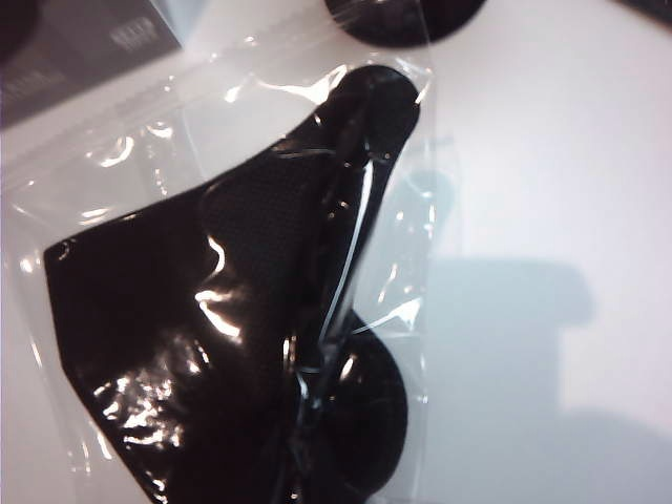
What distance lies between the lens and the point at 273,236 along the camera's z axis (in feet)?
0.381

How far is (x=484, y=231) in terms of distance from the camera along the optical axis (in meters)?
0.200

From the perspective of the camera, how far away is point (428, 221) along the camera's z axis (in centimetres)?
20.4

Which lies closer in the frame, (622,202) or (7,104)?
(622,202)

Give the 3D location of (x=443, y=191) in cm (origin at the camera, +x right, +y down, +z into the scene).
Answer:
(4.4, -2.5, 20.6)

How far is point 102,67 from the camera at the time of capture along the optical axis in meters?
0.238

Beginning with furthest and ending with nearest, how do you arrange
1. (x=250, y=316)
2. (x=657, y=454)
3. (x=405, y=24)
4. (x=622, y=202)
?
1. (x=405, y=24)
2. (x=622, y=202)
3. (x=657, y=454)
4. (x=250, y=316)

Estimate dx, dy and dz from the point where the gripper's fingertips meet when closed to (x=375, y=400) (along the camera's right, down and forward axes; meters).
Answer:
(0.017, 0.001, 0.027)

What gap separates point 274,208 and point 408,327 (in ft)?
0.324

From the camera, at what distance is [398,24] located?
21.9 centimetres

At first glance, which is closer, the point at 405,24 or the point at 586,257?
the point at 586,257

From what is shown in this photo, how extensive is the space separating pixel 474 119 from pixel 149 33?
0.158 meters

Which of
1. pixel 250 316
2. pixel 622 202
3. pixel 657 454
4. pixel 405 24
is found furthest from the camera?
pixel 405 24

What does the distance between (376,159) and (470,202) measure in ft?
0.338

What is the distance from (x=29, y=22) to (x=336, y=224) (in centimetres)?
18.4

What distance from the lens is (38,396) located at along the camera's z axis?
0.215m

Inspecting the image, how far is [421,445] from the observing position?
18.5 centimetres

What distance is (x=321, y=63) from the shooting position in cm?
23.0

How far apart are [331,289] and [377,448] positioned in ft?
0.146

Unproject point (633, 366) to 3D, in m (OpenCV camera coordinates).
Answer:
(0.109, 0.044, 0.180)

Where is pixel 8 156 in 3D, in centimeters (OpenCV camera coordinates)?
(-17.2, -4.8, 24.7)

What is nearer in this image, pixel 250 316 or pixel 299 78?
pixel 250 316

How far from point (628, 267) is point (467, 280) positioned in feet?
0.201

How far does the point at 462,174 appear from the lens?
20.7 cm

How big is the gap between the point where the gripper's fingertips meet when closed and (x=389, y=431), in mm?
35

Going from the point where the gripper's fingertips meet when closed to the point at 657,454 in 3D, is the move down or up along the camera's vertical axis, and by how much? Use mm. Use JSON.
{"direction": "down", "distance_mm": 36}

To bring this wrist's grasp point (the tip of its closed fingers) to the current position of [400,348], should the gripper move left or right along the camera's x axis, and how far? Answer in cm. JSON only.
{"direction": "right", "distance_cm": 3.3}
